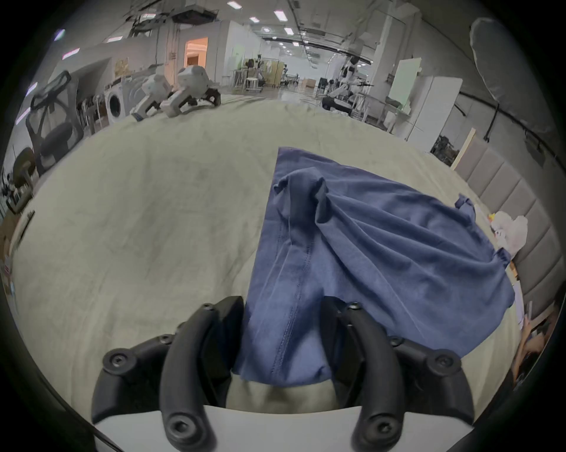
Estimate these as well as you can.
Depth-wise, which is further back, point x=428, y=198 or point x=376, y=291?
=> Point x=428, y=198.
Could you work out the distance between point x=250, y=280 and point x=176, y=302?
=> Roughly 5.8 cm.
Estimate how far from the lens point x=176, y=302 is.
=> Roughly 9.4 cm.
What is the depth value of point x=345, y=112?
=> Roughly 289.4 cm.
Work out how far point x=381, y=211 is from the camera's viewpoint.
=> Roughly 19.1 cm.
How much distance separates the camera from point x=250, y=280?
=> Roughly 11.9 cm.
